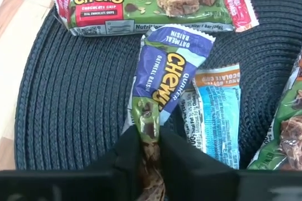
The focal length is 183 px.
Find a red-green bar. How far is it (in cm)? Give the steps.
Pixel: (151, 11)
Edges: (59, 18), (256, 18)
Size in pixels = 256 − 59 = 197 px
True size ≈ 13.0 cm
Depth = focal length × true size / size in pixels = 183 × 13.0 / 197 = 12.1 cm
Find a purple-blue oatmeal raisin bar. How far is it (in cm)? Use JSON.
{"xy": [170, 64], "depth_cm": 9.9}
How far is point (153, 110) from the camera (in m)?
0.09
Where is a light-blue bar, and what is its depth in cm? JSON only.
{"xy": [218, 112], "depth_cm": 10.2}
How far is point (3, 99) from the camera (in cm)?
12.0
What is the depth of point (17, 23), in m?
0.13
